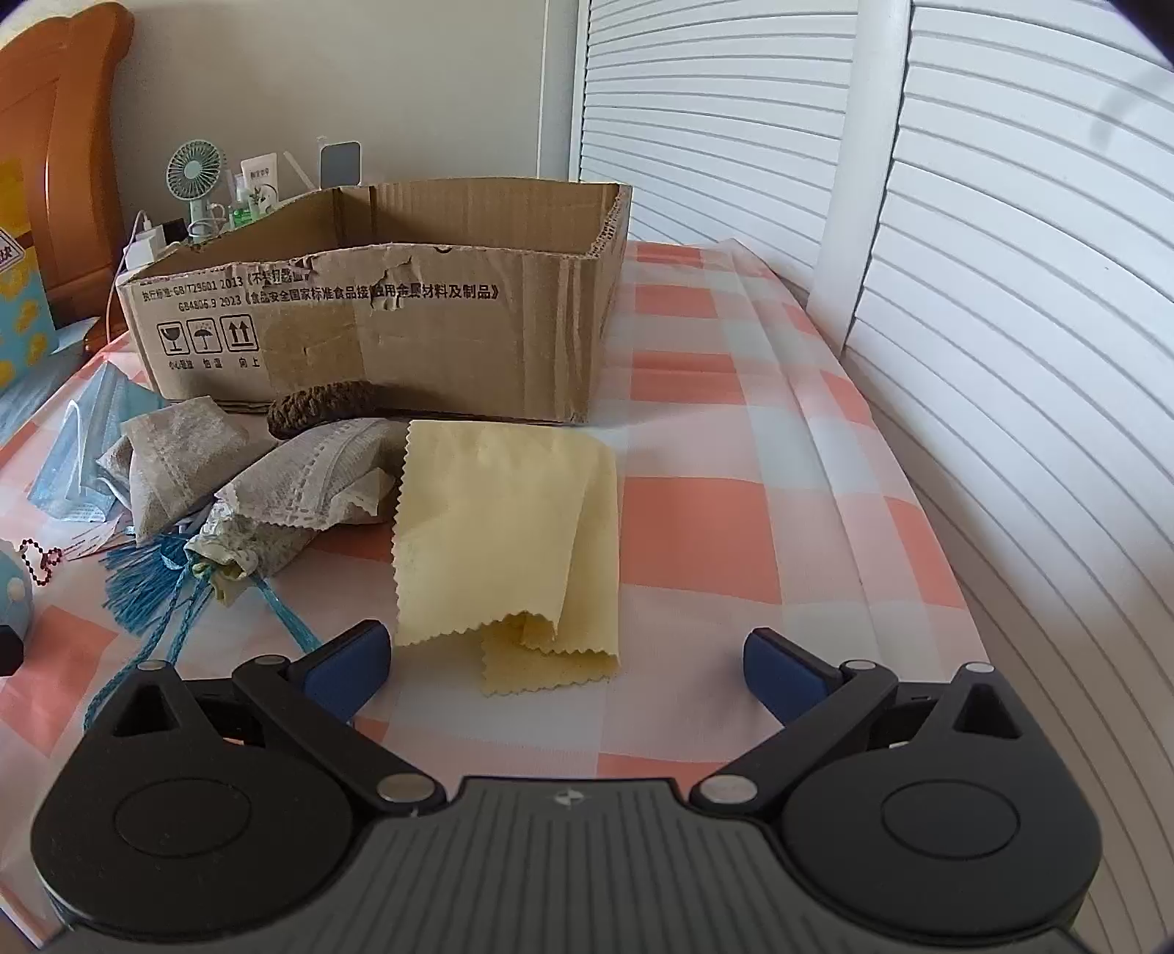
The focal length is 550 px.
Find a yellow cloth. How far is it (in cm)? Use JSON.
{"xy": [507, 525], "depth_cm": 15.8}
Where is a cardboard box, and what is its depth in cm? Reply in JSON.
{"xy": [467, 296], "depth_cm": 19.5}
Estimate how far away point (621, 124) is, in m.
0.704
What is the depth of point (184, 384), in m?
0.235
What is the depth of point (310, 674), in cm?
9.0
